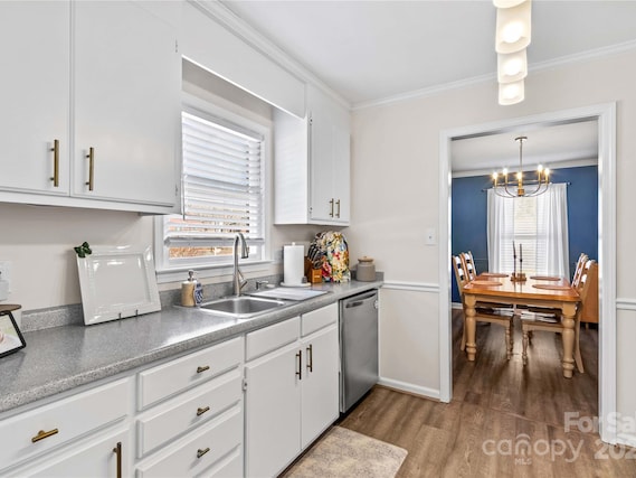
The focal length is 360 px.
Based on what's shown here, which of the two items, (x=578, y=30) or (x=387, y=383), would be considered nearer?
(x=578, y=30)

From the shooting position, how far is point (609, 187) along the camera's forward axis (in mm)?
2206

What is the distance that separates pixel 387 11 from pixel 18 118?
171 cm

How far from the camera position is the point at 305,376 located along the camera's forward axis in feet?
6.61

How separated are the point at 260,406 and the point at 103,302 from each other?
838 mm

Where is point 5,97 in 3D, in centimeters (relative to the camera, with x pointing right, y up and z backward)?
(-95, 43, -110)

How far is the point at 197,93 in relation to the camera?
207 centimetres

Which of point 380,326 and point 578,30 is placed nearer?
point 578,30

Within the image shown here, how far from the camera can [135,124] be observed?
4.82 feet

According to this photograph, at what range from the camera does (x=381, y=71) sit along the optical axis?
2.55 meters

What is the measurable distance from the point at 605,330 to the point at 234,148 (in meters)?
2.64

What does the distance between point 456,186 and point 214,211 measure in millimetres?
5195

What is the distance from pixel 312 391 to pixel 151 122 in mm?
1625

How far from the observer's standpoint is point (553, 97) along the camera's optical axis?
95.0 inches

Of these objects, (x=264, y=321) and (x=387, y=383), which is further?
(x=387, y=383)

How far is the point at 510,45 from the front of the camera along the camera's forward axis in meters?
1.55

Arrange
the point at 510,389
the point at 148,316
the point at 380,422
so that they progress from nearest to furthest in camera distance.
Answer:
the point at 148,316, the point at 380,422, the point at 510,389

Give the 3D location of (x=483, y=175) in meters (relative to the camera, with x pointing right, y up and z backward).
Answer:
(2.82, 1.09, -6.09)

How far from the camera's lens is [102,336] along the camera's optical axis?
4.39ft

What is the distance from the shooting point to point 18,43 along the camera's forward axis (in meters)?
1.13

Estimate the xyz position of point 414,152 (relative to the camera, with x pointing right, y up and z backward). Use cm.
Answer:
(78, 70, -290)

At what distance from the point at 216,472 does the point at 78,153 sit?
1.32 m

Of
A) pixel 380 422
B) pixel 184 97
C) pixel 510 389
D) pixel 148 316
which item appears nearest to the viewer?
pixel 148 316
